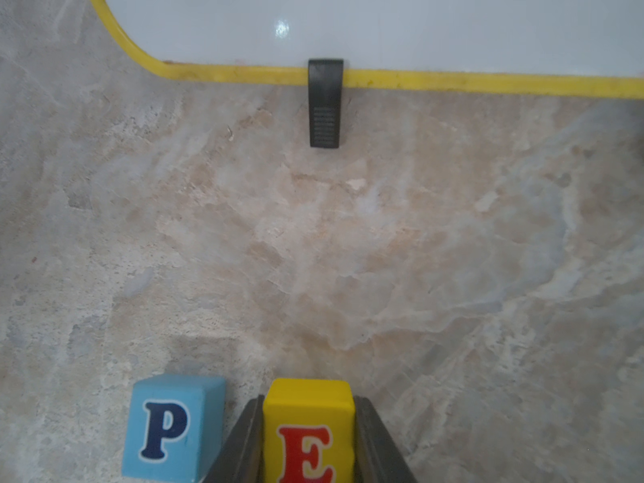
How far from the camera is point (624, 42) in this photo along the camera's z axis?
3.70 inches

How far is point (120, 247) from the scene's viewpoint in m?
0.13

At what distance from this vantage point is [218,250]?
0.412 ft

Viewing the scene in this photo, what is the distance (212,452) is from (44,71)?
0.22m

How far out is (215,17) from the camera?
103 millimetres

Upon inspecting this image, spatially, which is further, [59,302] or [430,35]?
[59,302]

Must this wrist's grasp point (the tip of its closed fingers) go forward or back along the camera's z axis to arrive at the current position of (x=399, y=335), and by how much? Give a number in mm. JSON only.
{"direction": "forward", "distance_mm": 18}

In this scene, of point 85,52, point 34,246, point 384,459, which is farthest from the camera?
point 85,52

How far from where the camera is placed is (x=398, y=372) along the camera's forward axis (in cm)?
10.8

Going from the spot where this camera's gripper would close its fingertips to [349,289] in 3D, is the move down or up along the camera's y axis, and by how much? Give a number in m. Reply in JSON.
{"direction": "up", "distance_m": 0.035}

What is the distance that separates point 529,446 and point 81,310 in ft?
0.65

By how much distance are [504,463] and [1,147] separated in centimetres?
28.8

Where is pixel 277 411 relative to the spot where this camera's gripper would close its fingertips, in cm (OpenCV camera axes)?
(-0.9, -0.8, -1.6)

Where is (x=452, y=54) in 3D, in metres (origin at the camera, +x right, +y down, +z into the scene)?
(0.046, -0.062, 0.102)

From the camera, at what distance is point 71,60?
16.1 cm

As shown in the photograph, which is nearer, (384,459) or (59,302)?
(384,459)

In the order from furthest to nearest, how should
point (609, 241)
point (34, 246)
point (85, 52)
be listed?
point (85, 52)
point (34, 246)
point (609, 241)

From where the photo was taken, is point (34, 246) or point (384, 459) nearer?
point (384, 459)

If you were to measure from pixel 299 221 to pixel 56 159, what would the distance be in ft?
0.47

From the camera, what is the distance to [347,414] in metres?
0.08

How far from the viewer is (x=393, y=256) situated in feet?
0.39

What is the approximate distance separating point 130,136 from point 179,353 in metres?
0.11

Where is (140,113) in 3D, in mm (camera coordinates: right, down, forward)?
(-101, -66, 148)

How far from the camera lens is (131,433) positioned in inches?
3.61

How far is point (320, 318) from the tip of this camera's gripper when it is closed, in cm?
3.3

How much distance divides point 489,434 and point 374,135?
12.3 centimetres

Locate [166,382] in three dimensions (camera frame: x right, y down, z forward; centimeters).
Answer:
(-6.0, 5.0, 9.9)
